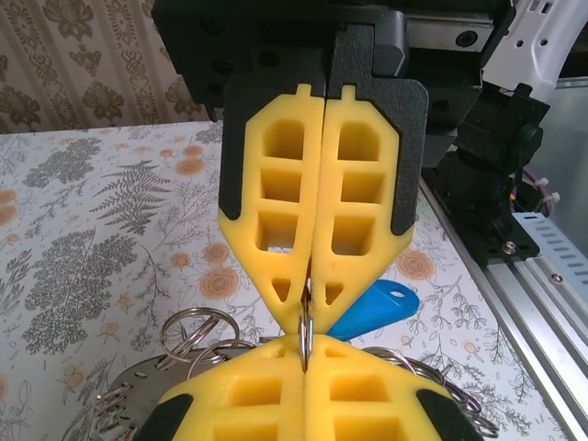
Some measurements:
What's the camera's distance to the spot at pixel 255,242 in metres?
Approximately 0.094 meters
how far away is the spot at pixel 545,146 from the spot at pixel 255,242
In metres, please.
Approximately 0.604 meters
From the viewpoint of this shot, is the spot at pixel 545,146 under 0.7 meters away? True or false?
True
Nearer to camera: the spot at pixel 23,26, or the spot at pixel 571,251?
The spot at pixel 571,251
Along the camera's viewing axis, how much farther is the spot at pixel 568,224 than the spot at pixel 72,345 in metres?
Approximately 0.106 meters
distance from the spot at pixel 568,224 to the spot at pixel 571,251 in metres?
Approximately 0.047 meters
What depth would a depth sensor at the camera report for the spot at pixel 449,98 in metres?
Approximately 0.122 meters
